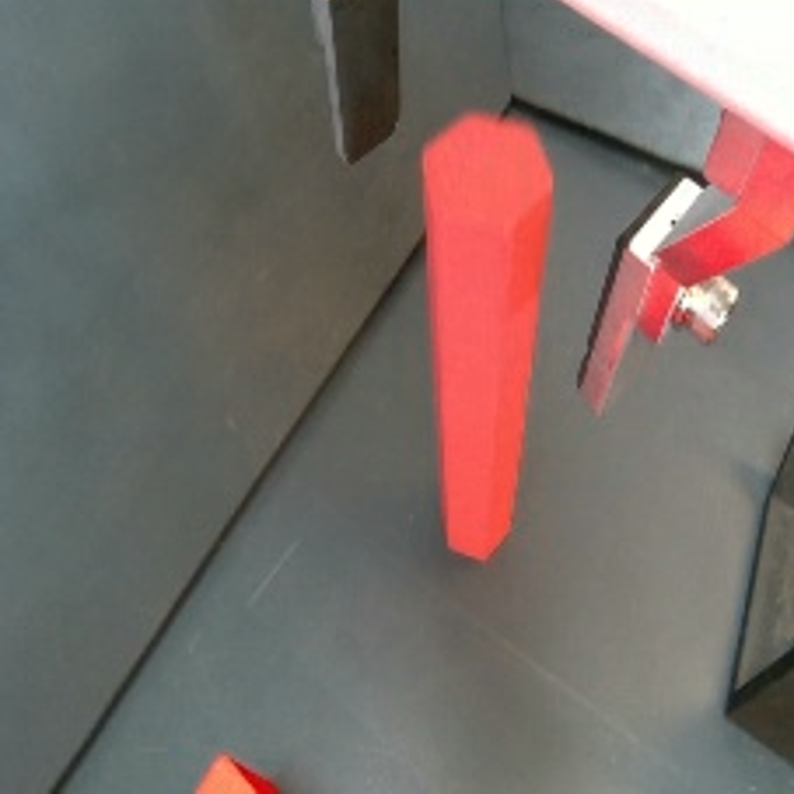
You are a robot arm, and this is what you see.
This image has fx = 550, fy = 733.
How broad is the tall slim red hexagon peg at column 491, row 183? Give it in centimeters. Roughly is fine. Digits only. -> 3
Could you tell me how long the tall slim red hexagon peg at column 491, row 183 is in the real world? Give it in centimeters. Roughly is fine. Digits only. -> 15
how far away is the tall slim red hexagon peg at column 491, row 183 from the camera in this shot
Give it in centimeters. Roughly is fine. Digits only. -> 13
